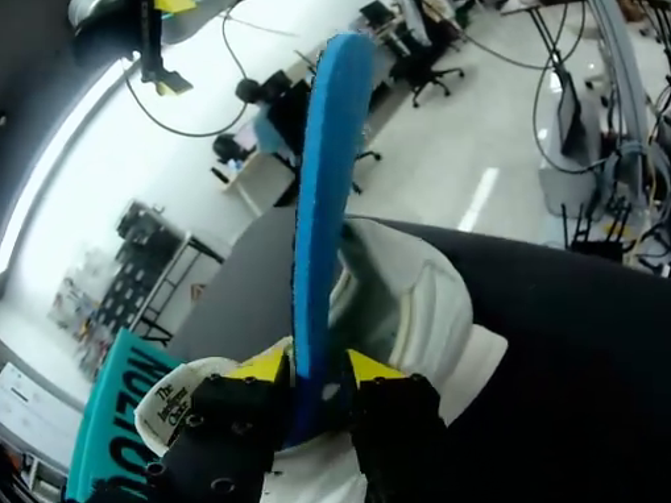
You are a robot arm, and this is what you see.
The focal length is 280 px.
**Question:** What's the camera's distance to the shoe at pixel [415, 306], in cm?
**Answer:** 10.8 cm

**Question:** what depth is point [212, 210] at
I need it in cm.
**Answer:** 268.3 cm

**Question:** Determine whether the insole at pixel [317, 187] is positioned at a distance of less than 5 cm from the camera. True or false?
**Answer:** false

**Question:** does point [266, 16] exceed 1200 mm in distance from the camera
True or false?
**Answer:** true

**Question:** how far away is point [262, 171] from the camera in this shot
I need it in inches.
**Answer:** 111.0 in

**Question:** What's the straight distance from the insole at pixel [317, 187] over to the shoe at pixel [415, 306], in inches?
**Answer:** 2.5 in

